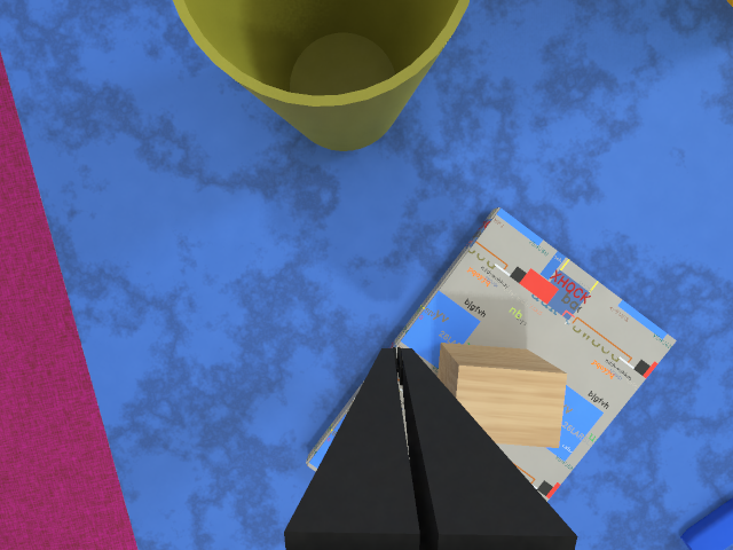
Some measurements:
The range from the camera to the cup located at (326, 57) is nineteen centimetres.
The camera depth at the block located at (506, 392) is fifteen centimetres.
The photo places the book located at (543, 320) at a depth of nineteen centimetres.
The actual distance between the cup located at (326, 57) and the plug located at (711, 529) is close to thirty-three centimetres.
